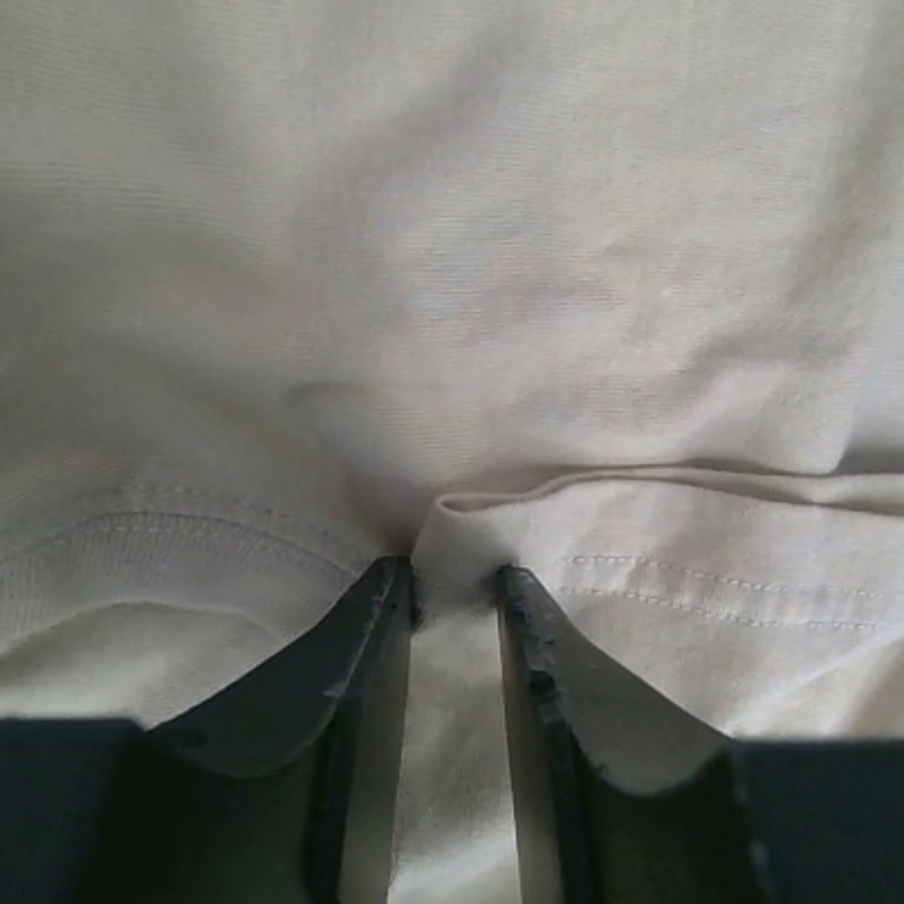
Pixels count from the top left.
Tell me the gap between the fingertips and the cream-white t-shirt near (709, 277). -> 6.9 centimeters
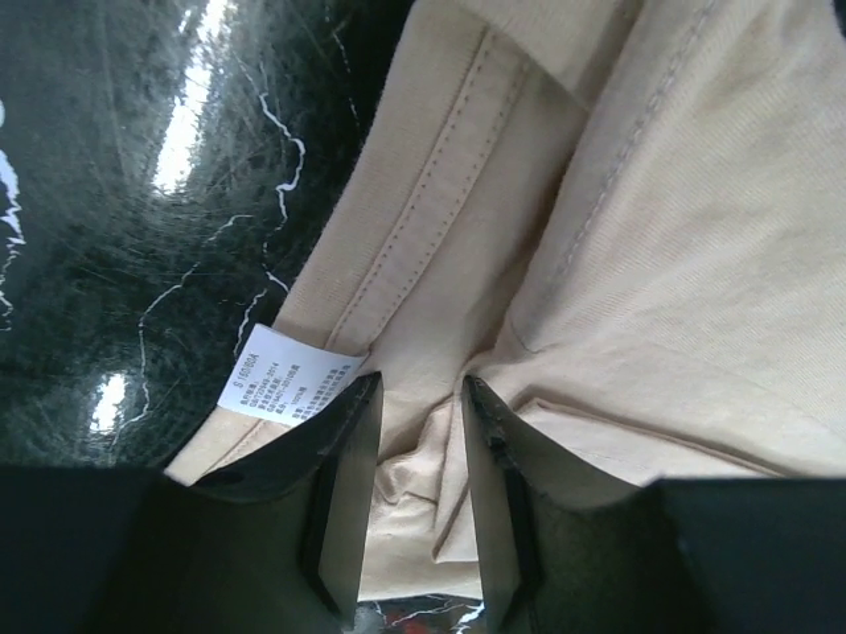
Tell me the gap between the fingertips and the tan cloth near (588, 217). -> 7.1 centimeters
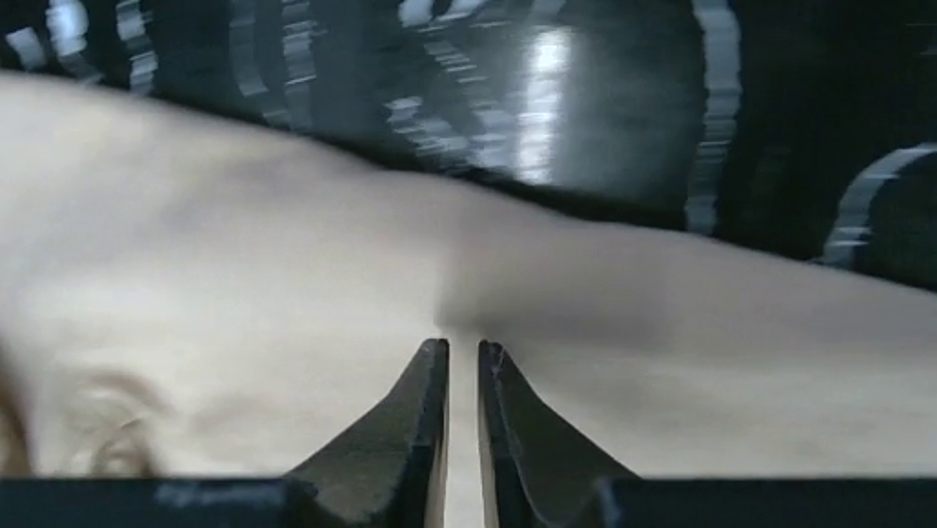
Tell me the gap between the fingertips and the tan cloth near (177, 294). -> 8.0 centimeters
